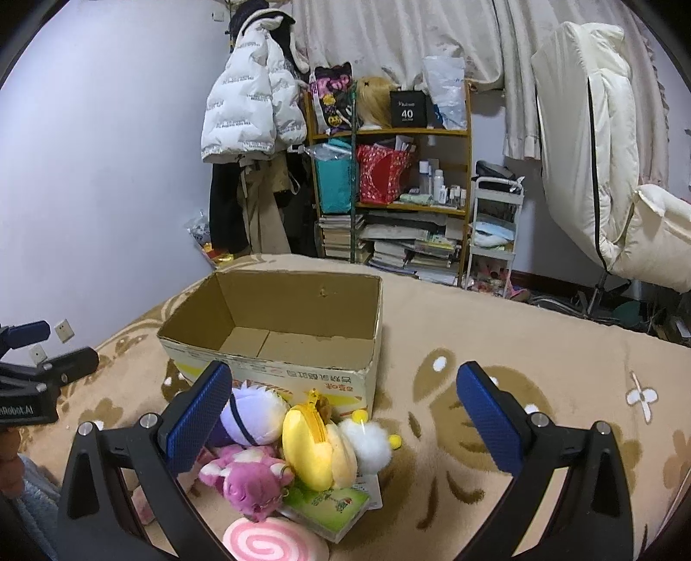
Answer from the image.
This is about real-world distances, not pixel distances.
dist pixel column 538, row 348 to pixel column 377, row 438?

Around 29.4 centimeters.

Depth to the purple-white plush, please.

21.6 centimeters from the camera.

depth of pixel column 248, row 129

Around 80.7 centimeters.

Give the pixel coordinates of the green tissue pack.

column 328, row 505

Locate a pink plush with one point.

column 245, row 480

